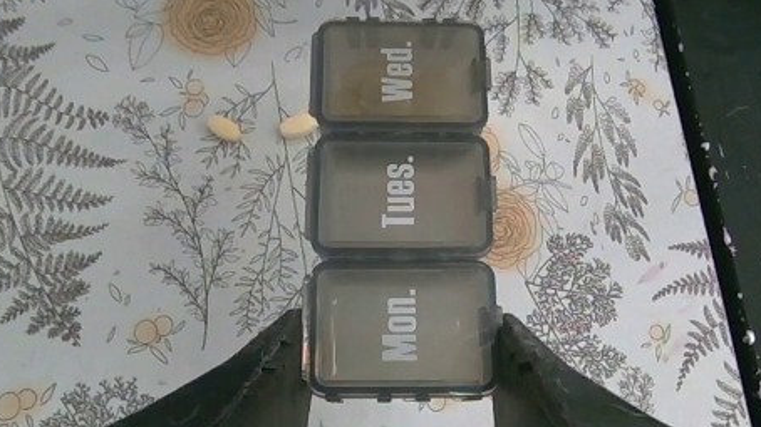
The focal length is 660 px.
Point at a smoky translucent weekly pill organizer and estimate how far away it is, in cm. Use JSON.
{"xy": [403, 318], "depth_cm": 13.2}
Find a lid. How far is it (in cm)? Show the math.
Pixel: (414, 76)
Endpoints: (313, 73), (486, 77)
Size in the image = sqrt((486 - 313)**2 + (77 - 73)**2) = 173 px
True size ~ 3.8 cm
Distance = focal length * true size / size in the image = 660 * 3.8 / 173 = 14.5 cm
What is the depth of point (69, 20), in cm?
30.6
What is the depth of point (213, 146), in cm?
30.2
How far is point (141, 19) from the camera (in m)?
0.312
